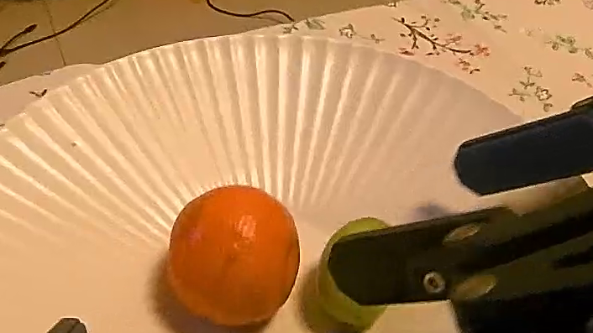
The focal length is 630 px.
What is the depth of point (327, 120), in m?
0.238
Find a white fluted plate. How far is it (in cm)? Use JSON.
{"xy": [56, 221], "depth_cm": 20.1}
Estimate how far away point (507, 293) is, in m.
0.081
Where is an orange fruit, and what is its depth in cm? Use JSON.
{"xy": [233, 256], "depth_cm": 16.8}
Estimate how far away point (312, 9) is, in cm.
102.9
